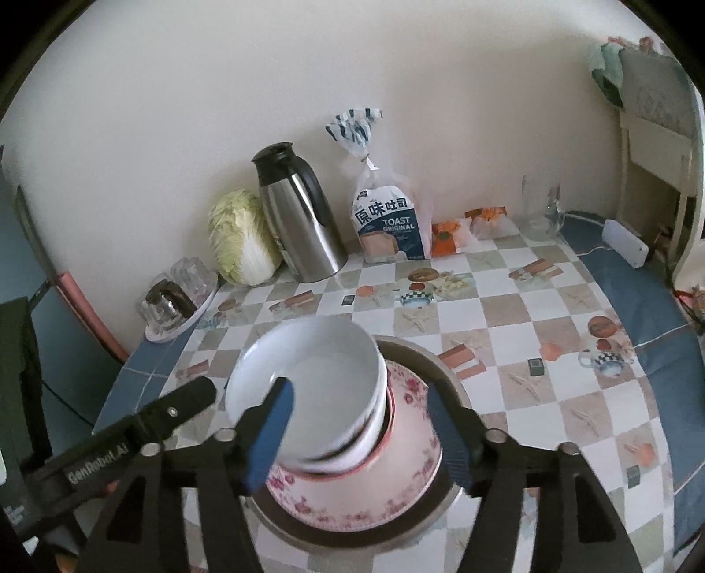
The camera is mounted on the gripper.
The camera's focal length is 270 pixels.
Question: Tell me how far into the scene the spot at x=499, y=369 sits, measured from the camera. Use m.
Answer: Somewhere near 0.291 m.

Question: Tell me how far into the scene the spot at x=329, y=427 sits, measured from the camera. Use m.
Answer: Somewhere near 0.152 m.

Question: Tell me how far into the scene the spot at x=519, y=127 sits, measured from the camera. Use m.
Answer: Somewhere near 0.380 m.

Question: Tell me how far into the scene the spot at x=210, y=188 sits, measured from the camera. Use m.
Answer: Somewhere near 0.554 m.

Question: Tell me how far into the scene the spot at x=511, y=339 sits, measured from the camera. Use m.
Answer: Somewhere near 0.315 m.

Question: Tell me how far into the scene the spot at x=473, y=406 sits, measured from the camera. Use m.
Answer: Somewhere near 0.271 m.

